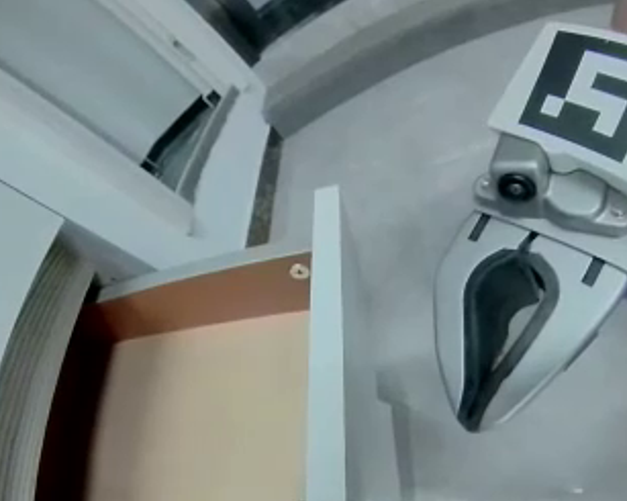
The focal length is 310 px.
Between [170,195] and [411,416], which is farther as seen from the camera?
[170,195]

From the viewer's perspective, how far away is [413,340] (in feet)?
1.901

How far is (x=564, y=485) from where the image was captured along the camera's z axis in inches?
10.66

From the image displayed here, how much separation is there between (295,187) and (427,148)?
51.0 centimetres

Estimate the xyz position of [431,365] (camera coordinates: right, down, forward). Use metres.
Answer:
(0.223, 0.206, 0.523)

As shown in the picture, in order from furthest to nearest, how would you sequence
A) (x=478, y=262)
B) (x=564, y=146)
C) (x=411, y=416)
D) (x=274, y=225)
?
(x=274, y=225)
(x=411, y=416)
(x=478, y=262)
(x=564, y=146)

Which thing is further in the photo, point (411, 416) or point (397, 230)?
point (397, 230)

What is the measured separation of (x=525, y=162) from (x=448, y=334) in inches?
4.63

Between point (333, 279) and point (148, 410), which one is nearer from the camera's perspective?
point (333, 279)

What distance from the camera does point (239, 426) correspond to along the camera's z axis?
5.08 inches

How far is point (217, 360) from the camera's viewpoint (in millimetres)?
151

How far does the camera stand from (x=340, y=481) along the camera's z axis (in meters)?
0.074

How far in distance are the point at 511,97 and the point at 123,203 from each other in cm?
76.8

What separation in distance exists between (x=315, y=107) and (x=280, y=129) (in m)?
0.195

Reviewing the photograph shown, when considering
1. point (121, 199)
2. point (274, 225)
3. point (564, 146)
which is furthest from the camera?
point (274, 225)

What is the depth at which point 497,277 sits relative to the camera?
0.200 meters

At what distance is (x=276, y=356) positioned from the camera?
14.4 cm

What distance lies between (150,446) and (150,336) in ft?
0.222

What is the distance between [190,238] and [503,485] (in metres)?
0.882

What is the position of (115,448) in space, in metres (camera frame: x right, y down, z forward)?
(-0.117, 0.104, 0.135)

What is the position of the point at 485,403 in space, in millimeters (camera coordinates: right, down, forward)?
(114, 95, 167)

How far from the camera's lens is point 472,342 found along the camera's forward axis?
18.5 centimetres

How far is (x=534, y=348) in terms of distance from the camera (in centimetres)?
15.7
